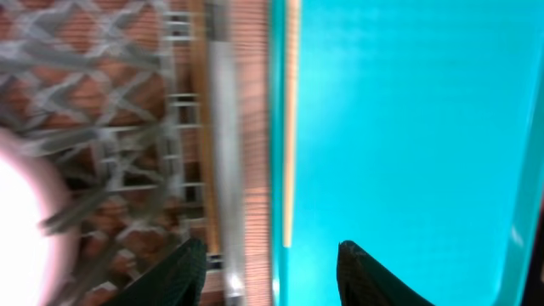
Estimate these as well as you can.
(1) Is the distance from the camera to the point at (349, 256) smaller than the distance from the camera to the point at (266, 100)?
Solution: yep
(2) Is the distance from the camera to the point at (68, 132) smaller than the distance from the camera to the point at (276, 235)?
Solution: yep
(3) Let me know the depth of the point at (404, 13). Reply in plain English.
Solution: 0.257 meters from the camera.
